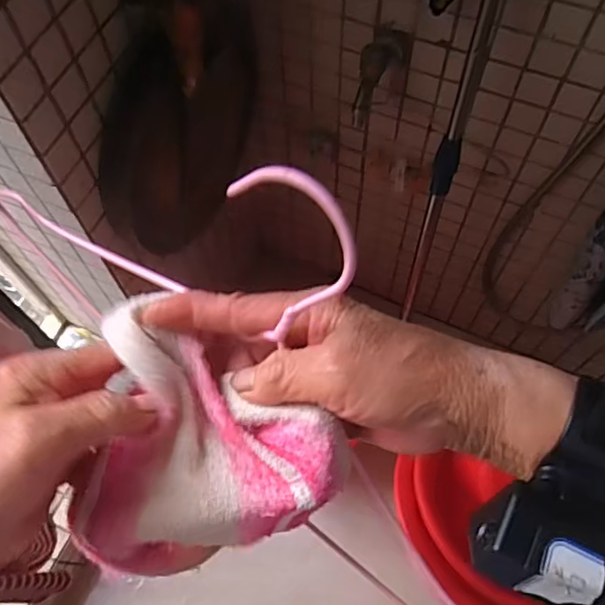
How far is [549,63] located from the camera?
28.75 inches

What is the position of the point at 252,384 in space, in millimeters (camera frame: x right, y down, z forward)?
(-22, 36, 260)

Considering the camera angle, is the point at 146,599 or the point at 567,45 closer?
the point at 567,45

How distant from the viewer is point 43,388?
247 mm

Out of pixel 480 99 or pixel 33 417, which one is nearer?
pixel 33 417

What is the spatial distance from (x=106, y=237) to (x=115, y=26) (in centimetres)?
27.9

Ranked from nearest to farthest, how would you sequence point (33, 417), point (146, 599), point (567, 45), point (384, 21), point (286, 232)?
point (33, 417) → point (567, 45) → point (384, 21) → point (146, 599) → point (286, 232)

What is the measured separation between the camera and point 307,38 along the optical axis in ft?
2.797

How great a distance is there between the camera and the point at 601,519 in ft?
0.722

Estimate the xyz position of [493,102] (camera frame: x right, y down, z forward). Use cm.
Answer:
(26.8, -28.0, 81.7)

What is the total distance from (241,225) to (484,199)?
59.2cm

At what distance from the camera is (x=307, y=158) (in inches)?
41.79

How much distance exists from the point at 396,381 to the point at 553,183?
775 mm

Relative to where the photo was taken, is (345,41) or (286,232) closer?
(345,41)

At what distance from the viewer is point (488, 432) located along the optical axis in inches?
9.48

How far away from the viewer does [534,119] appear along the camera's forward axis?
807 millimetres

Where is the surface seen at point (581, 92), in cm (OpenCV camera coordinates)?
(35.7, -26.9, 74.4)

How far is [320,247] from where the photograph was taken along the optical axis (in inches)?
54.60

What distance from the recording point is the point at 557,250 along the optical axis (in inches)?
40.14

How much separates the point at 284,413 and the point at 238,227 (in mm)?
1148

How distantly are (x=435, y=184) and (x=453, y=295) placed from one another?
53.0 centimetres

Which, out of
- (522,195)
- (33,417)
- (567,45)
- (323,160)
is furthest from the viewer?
(323,160)

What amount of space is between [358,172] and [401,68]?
0.842 feet
